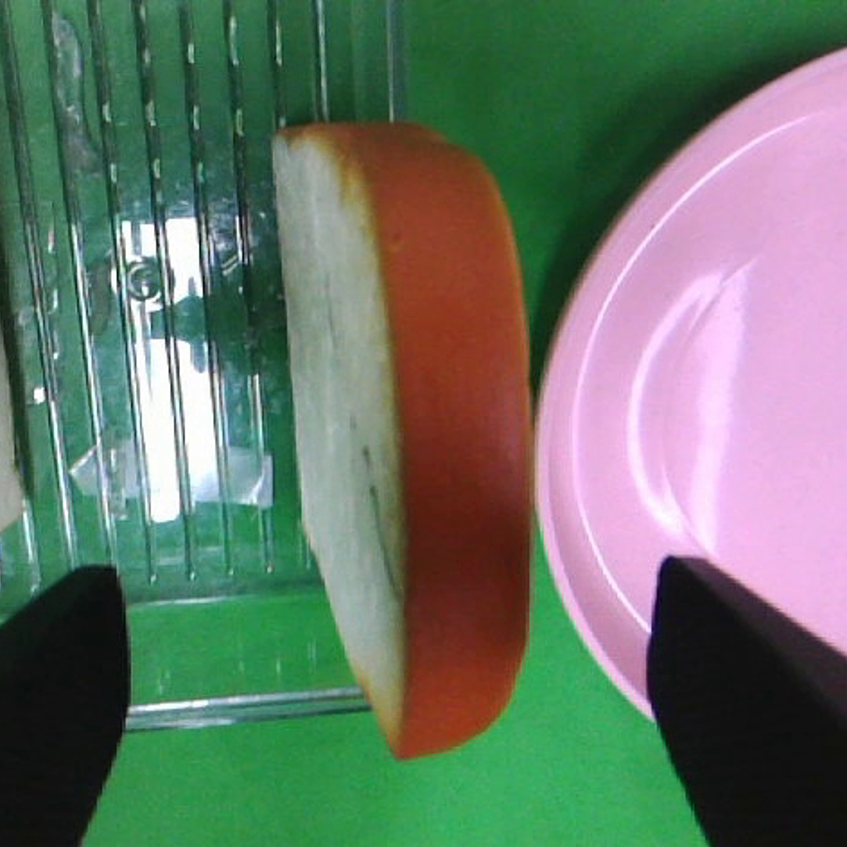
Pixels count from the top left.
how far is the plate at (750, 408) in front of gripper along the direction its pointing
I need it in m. 0.134
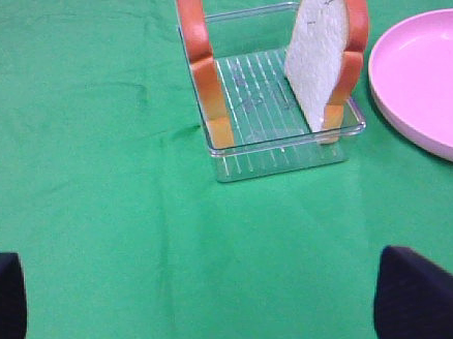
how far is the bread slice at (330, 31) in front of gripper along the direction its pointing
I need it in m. 0.323
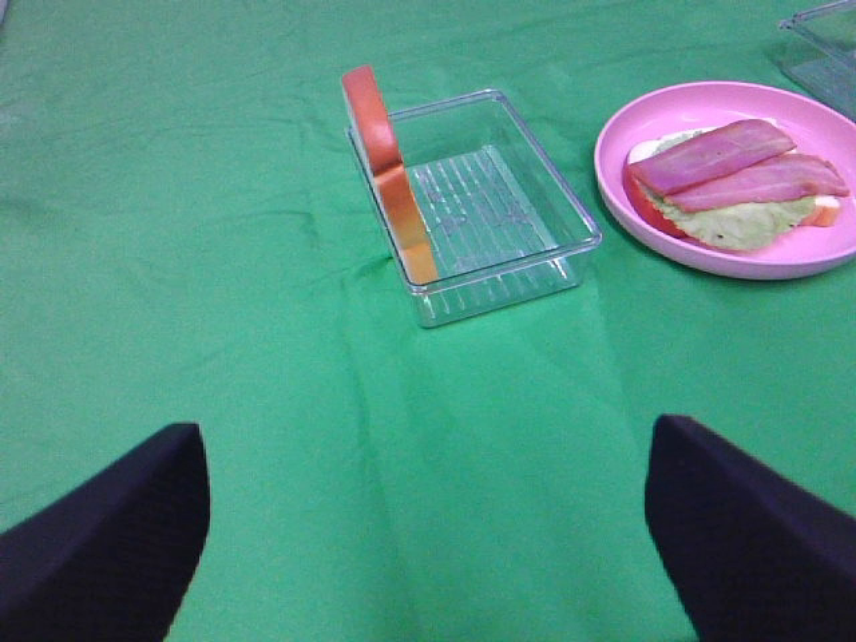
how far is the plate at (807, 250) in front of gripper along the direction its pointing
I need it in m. 0.340
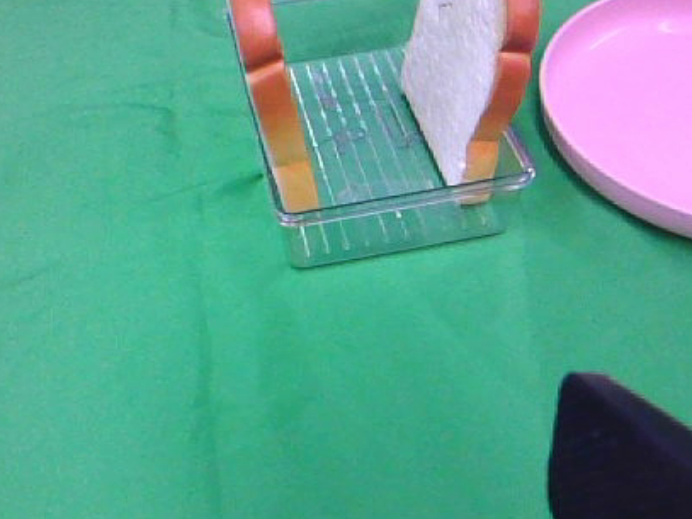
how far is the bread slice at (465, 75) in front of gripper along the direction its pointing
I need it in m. 0.332
